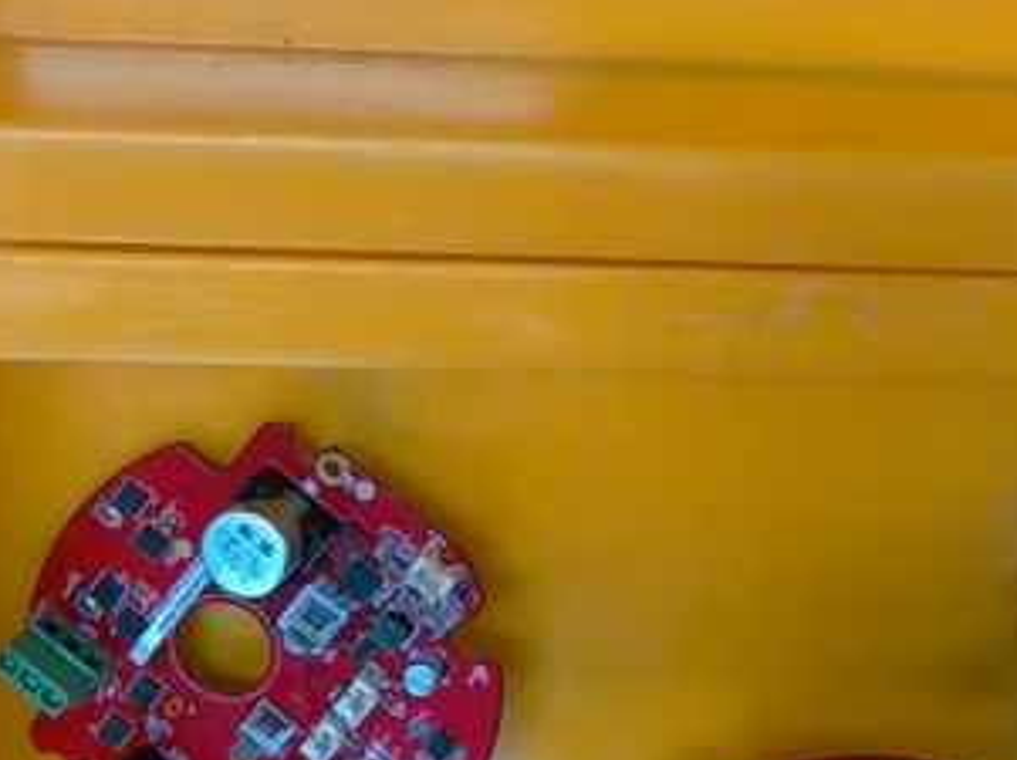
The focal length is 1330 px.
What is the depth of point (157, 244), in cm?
16.9
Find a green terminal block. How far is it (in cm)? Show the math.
Position in the image: (55, 667)
Edges: (21, 633), (86, 697)
Size in pixels = √((86 − 21)² + (697 − 633)²) = 91 px
Actual size ≈ 1.7 cm
Depth = focal length × actual size ÷ size in pixels = 1330 × 1.7 ÷ 91 = 24.8 cm
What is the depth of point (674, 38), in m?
0.225
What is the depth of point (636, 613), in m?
0.258
